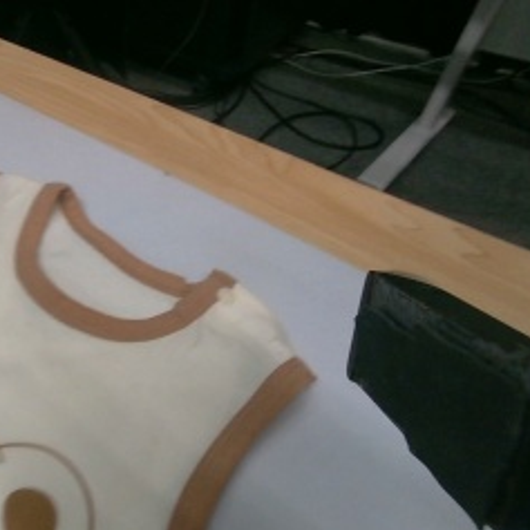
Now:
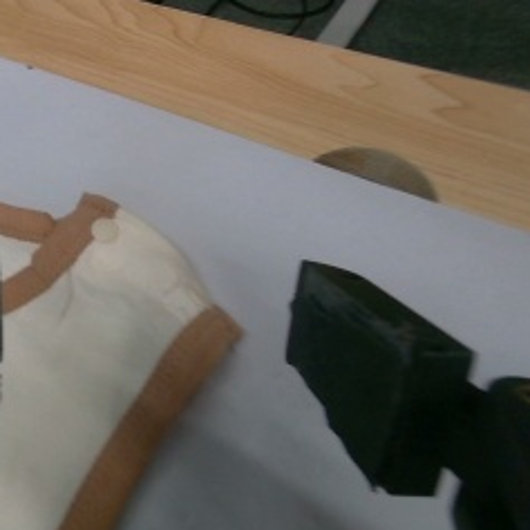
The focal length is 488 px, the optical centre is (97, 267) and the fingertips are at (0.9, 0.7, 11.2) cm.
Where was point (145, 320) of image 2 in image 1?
[253, 357]
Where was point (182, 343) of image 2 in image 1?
[277, 375]
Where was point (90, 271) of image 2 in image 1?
[215, 321]
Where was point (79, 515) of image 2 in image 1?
[192, 491]
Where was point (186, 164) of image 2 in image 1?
[280, 261]
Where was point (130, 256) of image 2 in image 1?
[243, 315]
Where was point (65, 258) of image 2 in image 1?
[198, 309]
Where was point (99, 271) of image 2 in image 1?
[221, 322]
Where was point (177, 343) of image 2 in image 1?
[274, 375]
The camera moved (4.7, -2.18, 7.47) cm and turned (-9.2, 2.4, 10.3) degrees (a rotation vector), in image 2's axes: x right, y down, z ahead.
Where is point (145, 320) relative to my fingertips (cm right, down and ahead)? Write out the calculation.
In image 1: (253, 357)
Lens distortion: small
Corrected for the turn = (253, 357) rotated by (9.2, -2.4, -10.3) degrees = (235, 251)
Shift in x = 235 − 145 = 90 px
Pixels from centre = 235 − 97 = 138 px
Depth = (focal length × move right − pixels from centre × move ahead) ÷ shift = (488 × 4.7 − 138 × 7.47) ÷ 90 = (2293.6 − 1030.86) ÷ 90 = 1262.74 ÷ 90 = 14.0 cm
Right of the camera = (x − centre x) × depth ÷ focal length = (145 − 97) × 14.0 ÷ 488 = 1.4 cm
Down from the camera = (y − centre y) × depth ÷ focal length = (320 − 267) × 14.0 ÷ 488 = 1.5 cm
From the fingertips = (right, down, depth) − fingertips = (1.4, 1.5, 14.0) − (0.9, 0.7, 11.2) = (0.5, 0.8, 2.8) cm
If I closed now, would that point be between the fingertips? no
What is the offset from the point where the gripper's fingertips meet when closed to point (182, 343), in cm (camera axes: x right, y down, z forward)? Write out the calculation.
In image 1: (277, 375)
Lens distortion: small
Corrected for the turn = (277, 375) rotated by (9.2, -2.4, -10.3) degrees = (260, 264)
Shift in y = 264 − 343 = -79 px
Pixels from centre = 264 − 267 = -3 px
Depth = (focal length × move down − pixels from centre × move ahead) ÷ shift = (488 × (-2.18) − (-3) × 7.47) ÷ (-79) = (-1063.84 − (-22.41)) ÷ (-79) = -1041.43 ÷ (-79) = 13.2 cm
Right of the camera = (x − centre x) × depth ÷ focal length = (182 − 97) × 13.2 ÷ 488 = 2.3 cm
Down from the camera = (y − centre y) × depth ÷ focal length = (343 − 267) × 13.2 ÷ 488 = 2.1 cm
From the fingertips = (right, down, depth) − fingertips = (2.3, 2.1, 13.2) − (0.9, 0.7, 11.2) = (1.4, 1.4, 2.0) cm
If I closed now, would that point be between the fingertips? no
